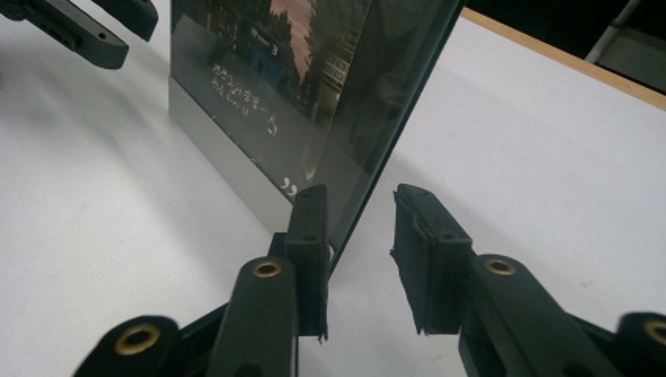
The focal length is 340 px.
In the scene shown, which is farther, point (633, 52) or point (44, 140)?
point (633, 52)

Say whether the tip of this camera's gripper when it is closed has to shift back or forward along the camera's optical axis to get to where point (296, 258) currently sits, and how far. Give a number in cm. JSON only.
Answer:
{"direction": "back", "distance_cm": 3.9}

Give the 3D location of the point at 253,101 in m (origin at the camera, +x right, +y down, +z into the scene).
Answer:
(-0.036, -0.039, 0.154)

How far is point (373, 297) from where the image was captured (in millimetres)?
162

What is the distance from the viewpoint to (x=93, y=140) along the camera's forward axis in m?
0.203

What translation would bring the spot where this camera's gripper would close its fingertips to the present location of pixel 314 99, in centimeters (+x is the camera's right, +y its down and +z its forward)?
(-1.5, -3.9, 1.4)

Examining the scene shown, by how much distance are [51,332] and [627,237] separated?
30.3cm

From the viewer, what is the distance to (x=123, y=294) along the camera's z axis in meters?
0.147

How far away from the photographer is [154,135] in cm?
21.2

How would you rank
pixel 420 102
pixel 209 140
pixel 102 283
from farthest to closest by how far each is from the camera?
pixel 420 102, pixel 209 140, pixel 102 283

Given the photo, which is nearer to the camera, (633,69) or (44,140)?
(44,140)

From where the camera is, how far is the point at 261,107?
15.2 centimetres

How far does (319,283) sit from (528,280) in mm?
41

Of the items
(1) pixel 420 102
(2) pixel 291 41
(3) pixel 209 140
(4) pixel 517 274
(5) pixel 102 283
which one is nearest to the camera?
(4) pixel 517 274

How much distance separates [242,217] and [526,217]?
169 millimetres

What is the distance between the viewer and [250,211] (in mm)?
185

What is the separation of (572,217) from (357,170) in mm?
177

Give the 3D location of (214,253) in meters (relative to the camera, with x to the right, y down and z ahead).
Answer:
(-0.057, 0.032, 0.166)

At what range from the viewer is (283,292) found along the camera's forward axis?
2.44 inches

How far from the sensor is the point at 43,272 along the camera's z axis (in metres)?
0.149

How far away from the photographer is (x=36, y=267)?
0.150 metres

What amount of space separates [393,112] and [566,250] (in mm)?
160

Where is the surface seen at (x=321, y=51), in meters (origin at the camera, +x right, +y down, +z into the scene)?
(-0.004, -0.047, 0.118)

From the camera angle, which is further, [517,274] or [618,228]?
[618,228]

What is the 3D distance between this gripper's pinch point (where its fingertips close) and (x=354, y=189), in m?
0.013

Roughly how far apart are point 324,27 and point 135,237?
132mm

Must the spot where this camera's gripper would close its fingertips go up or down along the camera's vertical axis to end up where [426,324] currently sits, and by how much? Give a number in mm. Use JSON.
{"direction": "down", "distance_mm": 24}
